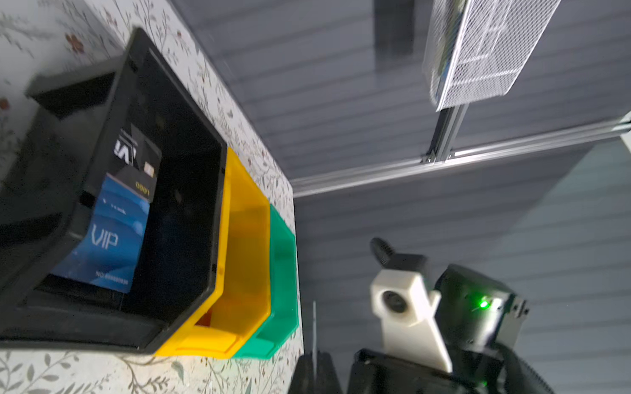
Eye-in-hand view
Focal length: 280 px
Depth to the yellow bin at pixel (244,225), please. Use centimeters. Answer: Somewhere near 36.8 centimeters.
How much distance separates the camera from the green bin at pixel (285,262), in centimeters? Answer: Maybe 46.0 centimeters.
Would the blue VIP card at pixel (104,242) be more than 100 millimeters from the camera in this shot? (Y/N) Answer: Y
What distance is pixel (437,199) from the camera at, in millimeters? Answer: About 812 millimeters from the camera.
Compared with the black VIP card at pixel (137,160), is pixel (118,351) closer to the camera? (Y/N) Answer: Y
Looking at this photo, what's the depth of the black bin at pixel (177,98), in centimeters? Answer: About 22.8 centimeters from the camera.
